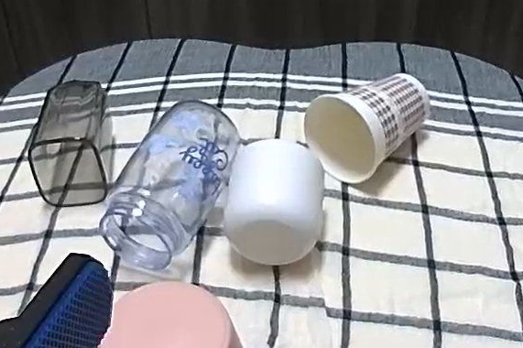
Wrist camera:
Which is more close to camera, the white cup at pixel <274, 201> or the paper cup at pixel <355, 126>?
The white cup.
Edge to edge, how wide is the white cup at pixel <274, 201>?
2.5 inches.
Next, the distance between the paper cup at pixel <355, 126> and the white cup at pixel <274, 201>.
3.9 inches.
